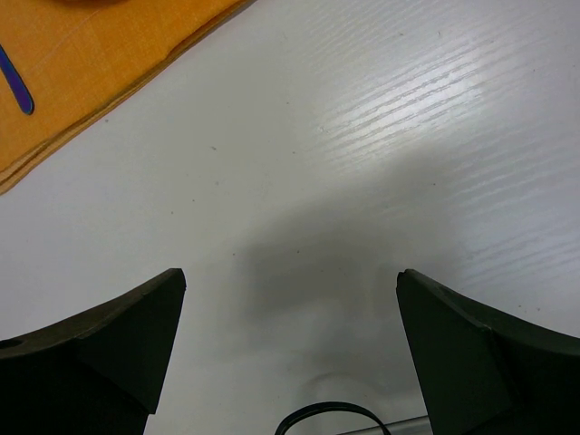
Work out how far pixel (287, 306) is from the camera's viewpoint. approx. 21.0cm
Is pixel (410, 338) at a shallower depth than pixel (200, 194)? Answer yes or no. yes
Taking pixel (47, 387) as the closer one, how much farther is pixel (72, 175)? approx. 17.2cm
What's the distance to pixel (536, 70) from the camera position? approx. 15.2cm
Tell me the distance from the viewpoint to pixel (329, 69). approx. 17.7cm
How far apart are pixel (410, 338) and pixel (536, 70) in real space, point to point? approx. 12.7cm
